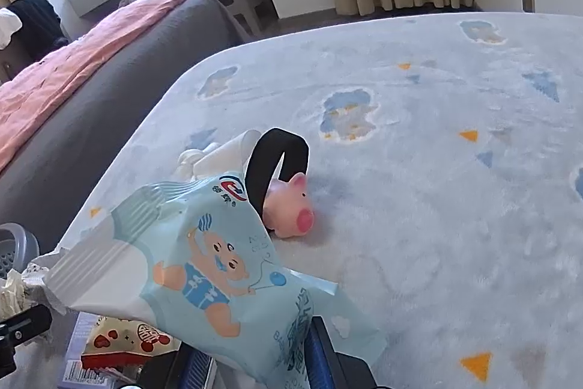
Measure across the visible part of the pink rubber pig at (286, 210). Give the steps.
True size ≈ 3.5 cm
Opposite edges: (280, 180), (293, 237)
Size in pixels = √((293 - 280)² + (237 - 180)²) = 58 px
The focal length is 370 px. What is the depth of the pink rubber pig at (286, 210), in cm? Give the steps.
Distance from the camera = focal length · true size / size in pixels = 370 · 3.5 / 58 = 22.3 cm
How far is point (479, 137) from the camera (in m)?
0.23
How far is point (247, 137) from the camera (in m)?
0.22
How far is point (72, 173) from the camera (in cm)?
57.8
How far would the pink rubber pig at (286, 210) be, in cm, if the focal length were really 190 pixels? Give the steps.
Distance from the camera = focal length · true size / size in pixels = 190 · 3.5 / 58 = 11.5 cm
